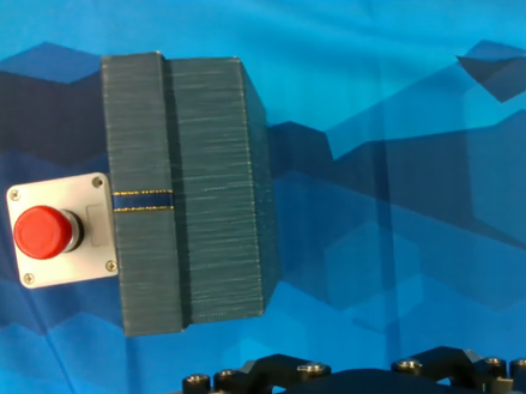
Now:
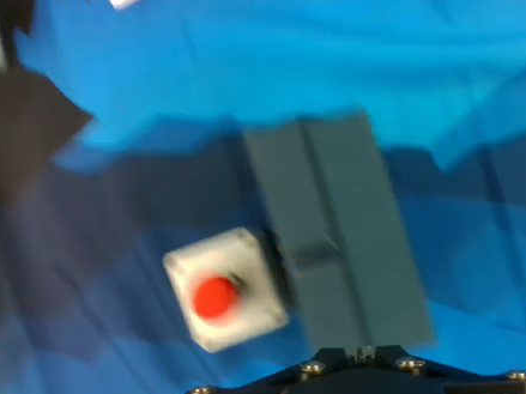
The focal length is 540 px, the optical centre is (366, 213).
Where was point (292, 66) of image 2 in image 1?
[200, 17]
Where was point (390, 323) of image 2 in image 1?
[216, 290]
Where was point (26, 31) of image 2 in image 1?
out of view
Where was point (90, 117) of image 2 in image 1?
out of view
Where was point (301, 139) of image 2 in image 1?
[157, 71]
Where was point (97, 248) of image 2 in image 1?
out of view
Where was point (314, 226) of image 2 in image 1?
[152, 168]
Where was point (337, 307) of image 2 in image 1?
[160, 261]
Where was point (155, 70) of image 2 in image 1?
out of view
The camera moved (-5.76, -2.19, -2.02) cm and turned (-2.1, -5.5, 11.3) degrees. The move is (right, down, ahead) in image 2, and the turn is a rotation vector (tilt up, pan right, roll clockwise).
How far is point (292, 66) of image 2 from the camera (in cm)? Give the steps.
Same point in image 1: (200, 17)
Lens distortion: small
Without the rotation = (200, 17) rotated by (2.1, 5.5, -11.3) degrees = (217, 31)
Parallax in x = 217 - 292 = -75 px
Pixels from centre = 217 - 366 = -149 px
Depth = (focal length * move right - pixels from centre * move ahead) / parallax = (540 * (-5.76) - (-149) * (-2.02)) / (-75) = (-3110.4 - 300.98) / (-75) = -3411.38 / (-75) = 45.5 cm
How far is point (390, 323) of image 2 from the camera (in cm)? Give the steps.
Same point in image 1: (216, 290)
Lens distortion: small
Without the rotation = (216, 290) rotated by (2.1, 5.5, -11.3) degrees = (286, 291)
Parallax in x = 286 - 390 = -104 px
Pixels from centre = 286 - 366 = -80 px
Depth = (focal length * move right - pixels from centre * move ahead) / parallax = (540 * (-5.76) - (-80) * (-2.02)) / (-104) = (-3110.4 - 161.6) / (-104) = -3272 / (-104) = 31.5 cm
